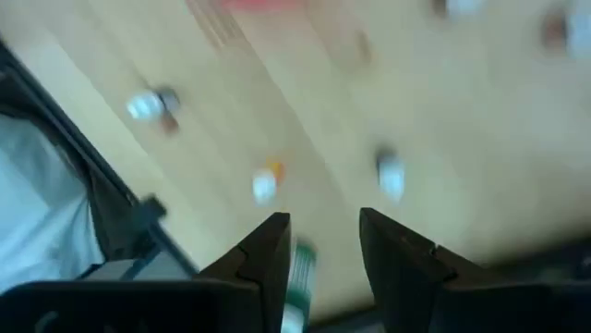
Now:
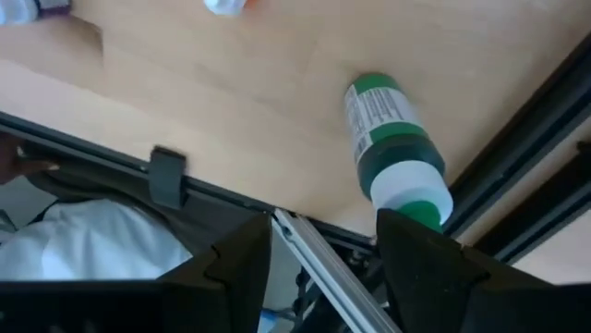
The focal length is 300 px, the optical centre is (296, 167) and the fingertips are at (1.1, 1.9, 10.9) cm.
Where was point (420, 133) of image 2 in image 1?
[308, 300]
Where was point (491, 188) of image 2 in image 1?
out of view
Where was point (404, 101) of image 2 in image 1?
[312, 272]
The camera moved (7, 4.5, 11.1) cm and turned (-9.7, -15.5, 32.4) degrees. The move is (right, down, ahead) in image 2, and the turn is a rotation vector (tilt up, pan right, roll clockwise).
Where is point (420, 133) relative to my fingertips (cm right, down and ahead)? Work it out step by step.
In image 1: (308, 300)
Lens distortion: small
Corrected for the turn = (308, 300) rotated by (9.7, 15.5, -32.4) degrees = (444, 203)
Parallax in y = 203 - 133 = 70 px
Pixels from centre = 203 - 167 = 36 px
Depth = (focal length × move down - pixels from centre × move ahead) / parallax = (300 × 4.5 - 36 × 11.1) / 70 = (1350 - 399.6) / 70 = 950.4 / 70 = 13.6 cm
Right of the camera = (x - centre x) × depth / focal length = (420 - 296) × 13.6 / 300 = 5.6 cm
Down from the camera = (y - centre y) × depth / focal length = (133 - 167) × 13.6 / 300 = -1.5 cm
Offset = (right, down, depth) - fingertips = (5.6, -1.5, 13.6) - (1.1, 1.9, 10.9) = (4.5, -3.4, 2.7) cm
Is that point where the fingertips would close? no
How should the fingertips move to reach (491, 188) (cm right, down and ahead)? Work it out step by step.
In image 1: out of view, so can't triangulate
Estimated depth ≈ 21.9 cm
Right of the camera ≈ 14.4 cm
Down from the camera ≈ 1.5 cm
Offset = (right, down, depth) - fingertips = (14.4, 1.5, 21.9) - (1.1, 1.9, 10.9) = (13.3, -0.4, 11.0) cm
Is that point where the fingertips would close? no
